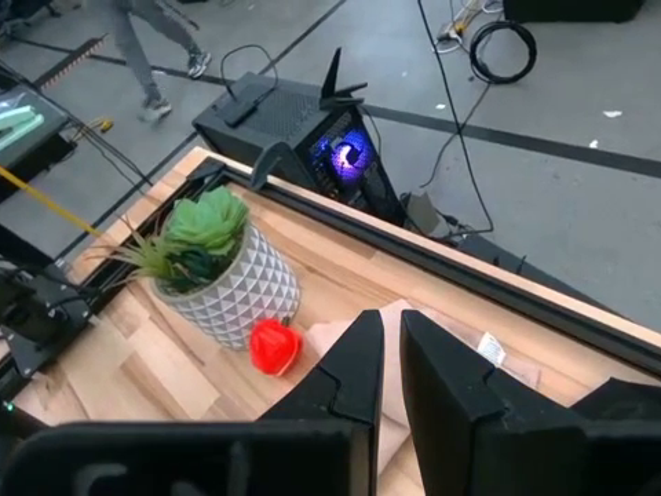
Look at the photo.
**will need to grip the potted plant at [221, 274], how wide is it
Options: 12.5 centimeters | 24.6 centimeters**
12.5 centimeters

**Please report the distance between the lens and the potted plant at [221, 274].
Options: 46.9 centimeters | 74.6 centimeters | 29.5 centimeters**
46.9 centimeters

